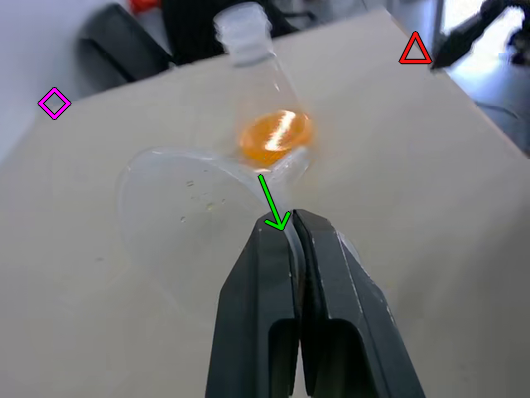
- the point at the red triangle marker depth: 20.5 inches
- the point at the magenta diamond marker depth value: 31.5 inches
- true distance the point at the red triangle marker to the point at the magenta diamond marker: 31.9 inches
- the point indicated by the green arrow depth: 3.0 inches
